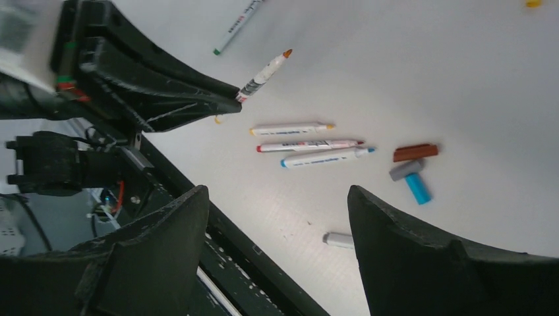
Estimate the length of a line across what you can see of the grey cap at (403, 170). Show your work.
Physical span ≈ 3.3 cm
Endpoints: (390, 176), (422, 163)
Span in the image = √((422 - 390)² + (176 - 163)²) = 35 px
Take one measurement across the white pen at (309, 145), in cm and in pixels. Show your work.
Physical span ≈ 13.5 cm
Endpoints: (256, 148), (363, 142)
Span in the image = √((363 - 256)² + (148 - 142)²) = 107 px
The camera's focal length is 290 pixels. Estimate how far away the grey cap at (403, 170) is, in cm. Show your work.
Distance = focal length × physical span / span in the image = 290 × 3.3 / 35 = 27.3 cm
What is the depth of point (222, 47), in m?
0.41
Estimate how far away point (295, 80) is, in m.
0.36
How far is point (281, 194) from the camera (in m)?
0.36
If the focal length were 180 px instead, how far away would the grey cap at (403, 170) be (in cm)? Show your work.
Distance = focal length × physical span / span in the image = 180 × 3.3 / 35 = 17.0 cm
